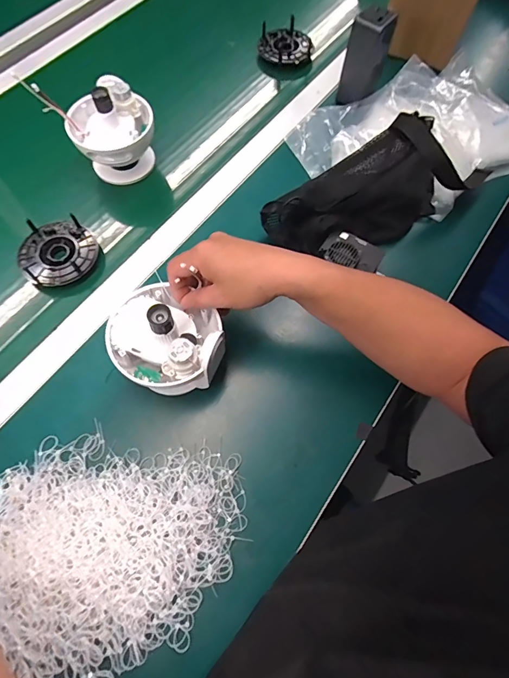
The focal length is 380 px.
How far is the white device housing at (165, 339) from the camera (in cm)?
39.7
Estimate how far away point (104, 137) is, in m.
0.504
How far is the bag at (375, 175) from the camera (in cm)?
51.1
